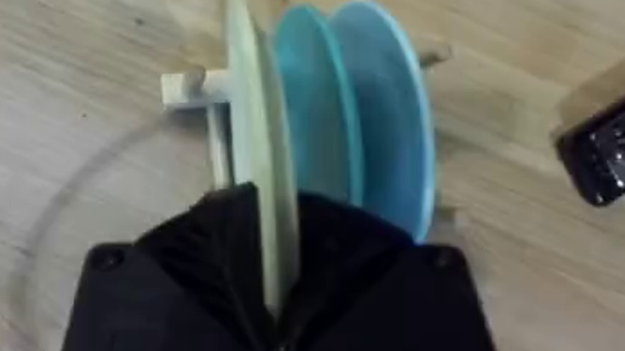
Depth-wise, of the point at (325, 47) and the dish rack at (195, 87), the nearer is the point at (325, 47).
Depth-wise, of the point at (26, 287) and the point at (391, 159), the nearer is the point at (391, 159).
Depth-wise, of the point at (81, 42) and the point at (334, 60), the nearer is the point at (334, 60).
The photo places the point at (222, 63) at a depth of 31.9 centimetres.
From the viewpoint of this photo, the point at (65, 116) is 30.4 centimetres away.
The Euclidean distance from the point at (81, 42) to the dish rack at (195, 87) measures 6.1 centimetres.
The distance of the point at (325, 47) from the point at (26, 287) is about 18.3 centimetres.
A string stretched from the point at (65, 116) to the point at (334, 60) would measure 14.8 centimetres.
